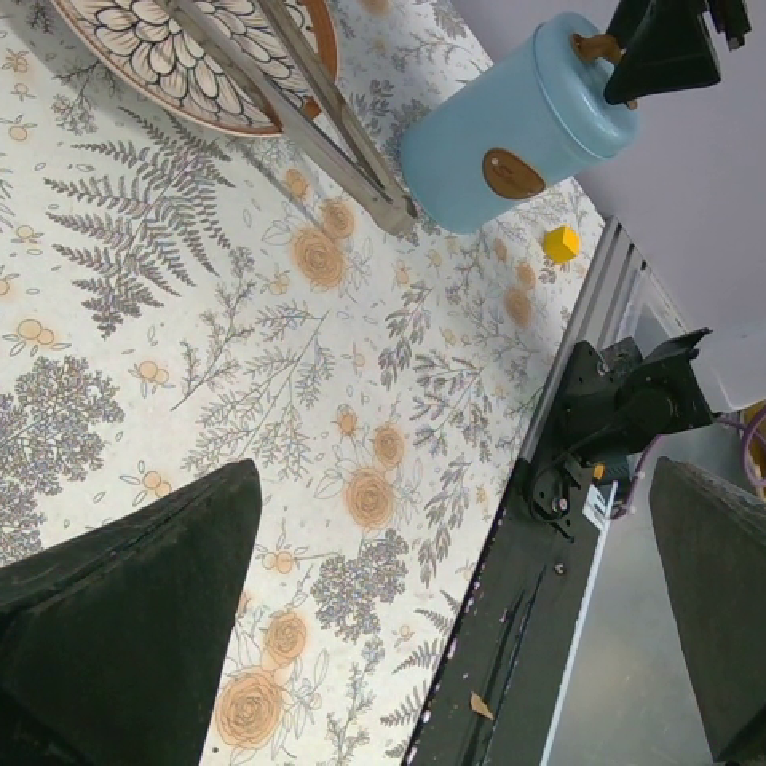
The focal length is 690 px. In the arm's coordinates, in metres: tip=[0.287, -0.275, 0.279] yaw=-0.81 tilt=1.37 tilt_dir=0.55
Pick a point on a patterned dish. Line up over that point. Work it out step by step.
Patterned dish: pixel (193, 78)
Spot straight below the gripper: (68, 588)
Error right in the image ~ 0.000 m
Error up in the image ~ 0.313 m
Image right, in the arm's axes = (cos(yaw), sin(yaw)) = (cos(-0.81), sin(-0.81)) = (0.689, -0.724)
Image up, in the arm's axes = (-sin(yaw), cos(yaw)) = (0.724, 0.689)
Move = error right * image right + error up * image up = 0.000 * (0.689, -0.724) + 0.313 * (0.724, 0.689) = (0.227, 0.216) m
Target = tip + move = (0.287, -0.275) + (0.227, 0.216) = (0.514, -0.059) m
Length of the move = sqrt(0.227**2 + 0.216**2) = 0.313 m
Lined up before moving (within 0.02 m)? 0.313 >= 0.02, so no
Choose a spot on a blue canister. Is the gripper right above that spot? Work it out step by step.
Blue canister: pixel (527, 126)
Spot straight below the gripper: (68, 588)
Error right in the image ~ 0.197 m
Error up in the image ~ 0.330 m
Image right, in the arm's axes = (cos(yaw), sin(yaw)) = (cos(-0.81), sin(-0.81)) = (0.689, -0.724)
Image up, in the arm's axes = (-sin(yaw), cos(yaw)) = (0.724, 0.689)
Move = error right * image right + error up * image up = 0.197 * (0.689, -0.724) + 0.330 * (0.724, 0.689) = (0.375, 0.085) m
Target = tip + move = (0.287, -0.275) + (0.375, 0.085) = (0.662, -0.190) m
Length of the move = sqrt(0.375**2 + 0.085**2) = 0.385 m
Lined up (within 0.02 m)? 0.385 >= 0.02, so no
